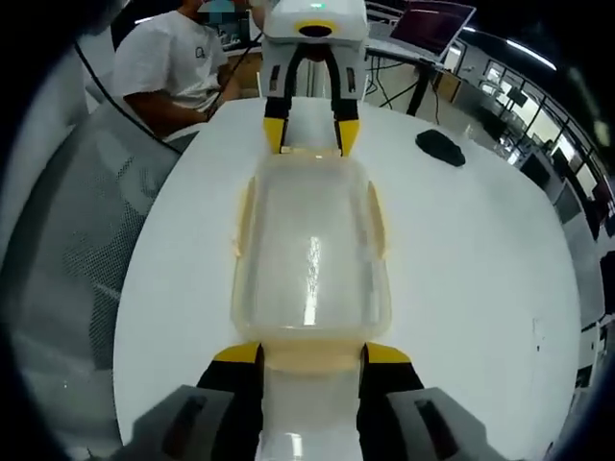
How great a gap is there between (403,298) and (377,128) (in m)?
0.29

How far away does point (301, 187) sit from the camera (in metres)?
0.19

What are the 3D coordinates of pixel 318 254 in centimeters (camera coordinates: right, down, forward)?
(0.8, 0.8, 17.2)

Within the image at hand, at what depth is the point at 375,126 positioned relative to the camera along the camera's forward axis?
0.30 m

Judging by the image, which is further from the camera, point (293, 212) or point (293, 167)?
point (293, 167)

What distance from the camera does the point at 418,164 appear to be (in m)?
0.26

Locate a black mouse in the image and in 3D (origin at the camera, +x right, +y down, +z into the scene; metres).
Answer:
(440, 146), at (0.228, -0.170, 0.266)

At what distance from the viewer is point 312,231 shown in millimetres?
180

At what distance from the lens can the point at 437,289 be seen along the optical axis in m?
0.17

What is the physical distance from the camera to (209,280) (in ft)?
0.55

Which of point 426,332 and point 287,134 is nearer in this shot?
point 426,332

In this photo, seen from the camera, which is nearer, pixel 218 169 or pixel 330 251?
pixel 330 251

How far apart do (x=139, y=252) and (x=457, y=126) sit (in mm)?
3609

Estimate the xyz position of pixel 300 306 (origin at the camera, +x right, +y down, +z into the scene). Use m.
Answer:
(-0.007, 0.049, 0.152)

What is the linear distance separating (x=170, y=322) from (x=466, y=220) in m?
0.37

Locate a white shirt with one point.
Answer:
[178, 67]

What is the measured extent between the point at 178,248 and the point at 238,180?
0.347 feet

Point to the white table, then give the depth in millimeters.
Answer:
(461, 259), 189 millimeters

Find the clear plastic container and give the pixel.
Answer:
[309,250]

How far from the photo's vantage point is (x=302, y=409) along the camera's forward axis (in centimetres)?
12.2

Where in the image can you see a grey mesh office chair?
[86,230]

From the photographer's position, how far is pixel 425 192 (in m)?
0.23
